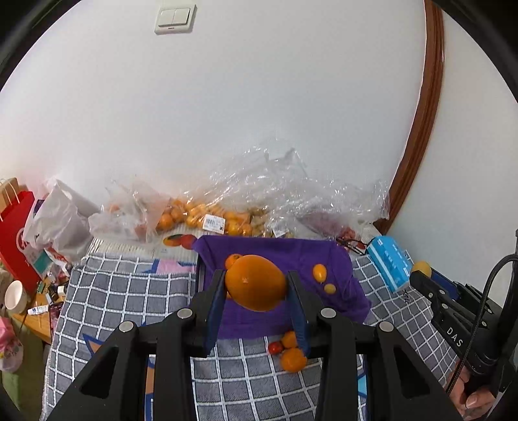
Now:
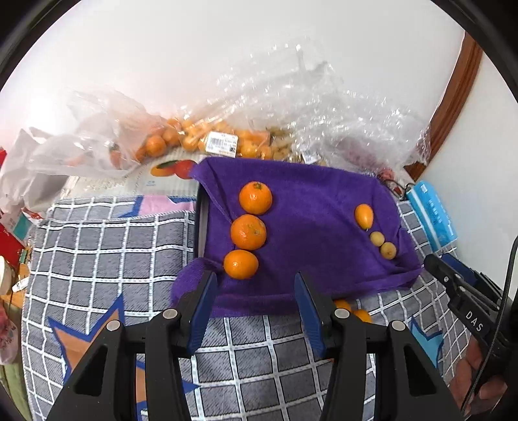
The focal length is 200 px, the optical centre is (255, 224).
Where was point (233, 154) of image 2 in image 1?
[222, 232]
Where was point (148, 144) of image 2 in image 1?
[161, 221]
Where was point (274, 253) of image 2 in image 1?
hidden
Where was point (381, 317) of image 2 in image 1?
hidden
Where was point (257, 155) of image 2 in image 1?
[240, 232]
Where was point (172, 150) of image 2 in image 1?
[177, 225]
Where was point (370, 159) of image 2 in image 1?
[329, 227]
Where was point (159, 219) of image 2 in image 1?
[171, 277]
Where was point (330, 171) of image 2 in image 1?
[293, 242]
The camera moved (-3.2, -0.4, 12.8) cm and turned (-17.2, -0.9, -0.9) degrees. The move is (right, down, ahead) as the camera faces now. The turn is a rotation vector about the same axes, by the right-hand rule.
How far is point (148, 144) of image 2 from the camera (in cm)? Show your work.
In image 1: (161, 221)
Lens distortion: too large to triangulate
Depth by eye ≈ 28.7 cm
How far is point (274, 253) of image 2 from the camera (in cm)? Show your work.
In image 1: hidden, so can't triangulate
Depth by eye ≈ 23.9 cm
